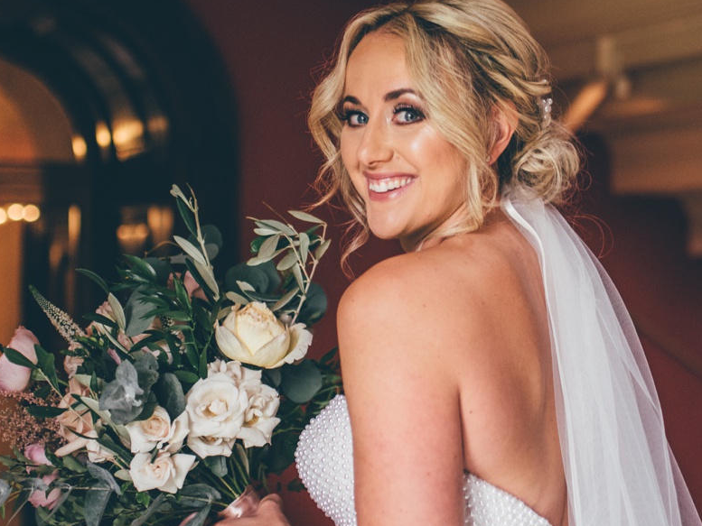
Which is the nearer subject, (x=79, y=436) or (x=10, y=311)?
(x=79, y=436)

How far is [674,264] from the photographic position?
14.2ft

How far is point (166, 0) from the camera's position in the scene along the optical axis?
3523 mm

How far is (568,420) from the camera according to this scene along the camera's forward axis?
1689 millimetres

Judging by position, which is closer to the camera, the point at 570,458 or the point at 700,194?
the point at 570,458

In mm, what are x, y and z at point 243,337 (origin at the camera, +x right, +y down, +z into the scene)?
(-138, 96, 1696)

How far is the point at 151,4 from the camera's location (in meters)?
3.51

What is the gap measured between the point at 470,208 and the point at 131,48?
2.00 metres

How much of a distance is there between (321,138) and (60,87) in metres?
2.03

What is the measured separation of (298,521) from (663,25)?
1.67m

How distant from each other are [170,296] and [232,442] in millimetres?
209

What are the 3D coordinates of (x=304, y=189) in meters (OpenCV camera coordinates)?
(-0.13, -0.21, 3.72)

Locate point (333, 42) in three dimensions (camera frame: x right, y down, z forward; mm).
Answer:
(-50, -639, 3729)

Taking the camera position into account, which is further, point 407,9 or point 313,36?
point 313,36

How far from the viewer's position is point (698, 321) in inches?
172

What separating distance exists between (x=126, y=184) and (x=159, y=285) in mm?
2105

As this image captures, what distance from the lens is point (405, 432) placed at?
1468mm

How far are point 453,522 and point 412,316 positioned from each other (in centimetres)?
24

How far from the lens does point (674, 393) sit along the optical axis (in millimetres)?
4282

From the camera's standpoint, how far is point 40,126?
3894mm

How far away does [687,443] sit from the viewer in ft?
14.2
